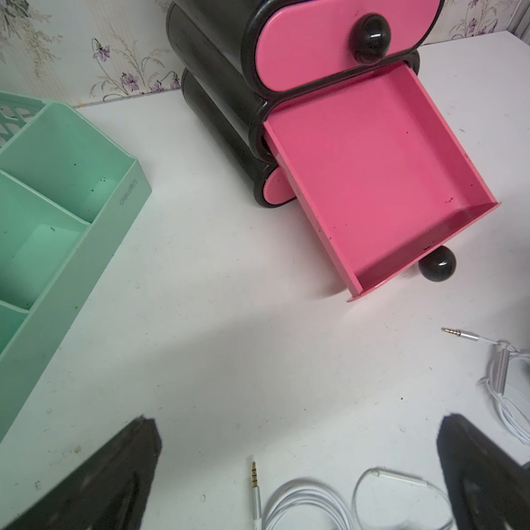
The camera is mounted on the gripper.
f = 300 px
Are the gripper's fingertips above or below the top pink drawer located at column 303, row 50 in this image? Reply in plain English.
In the image, the gripper's fingertips are below the top pink drawer located at column 303, row 50.

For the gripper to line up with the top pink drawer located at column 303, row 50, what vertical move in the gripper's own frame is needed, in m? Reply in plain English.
Around 0.117 metres up, I think.

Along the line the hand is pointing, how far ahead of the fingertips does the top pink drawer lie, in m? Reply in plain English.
0.185 metres more.

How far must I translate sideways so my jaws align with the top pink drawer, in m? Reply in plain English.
Should be 0.003 metres right.

